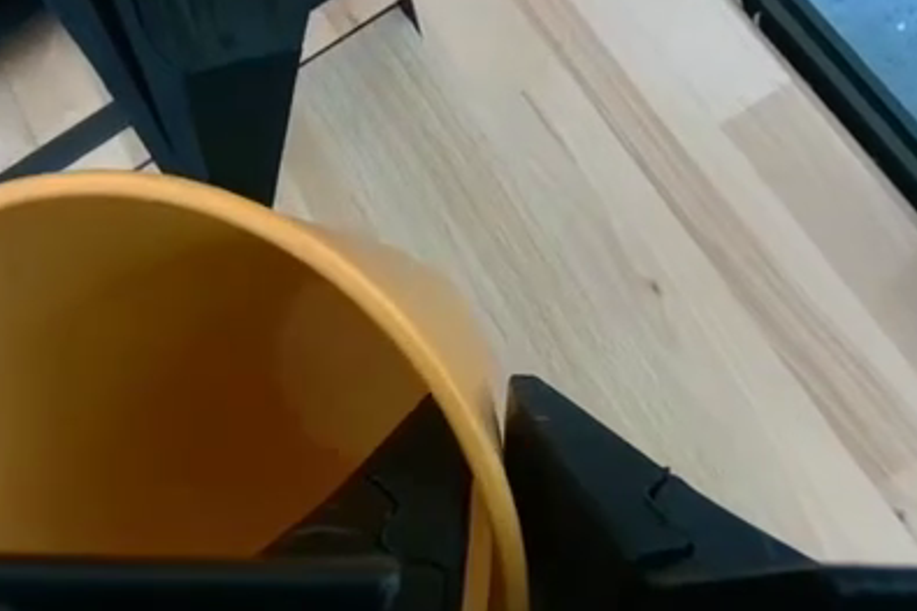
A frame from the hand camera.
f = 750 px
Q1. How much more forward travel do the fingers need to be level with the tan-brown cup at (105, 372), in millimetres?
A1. 24mm.

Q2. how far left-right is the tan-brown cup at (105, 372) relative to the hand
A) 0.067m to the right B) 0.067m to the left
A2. B

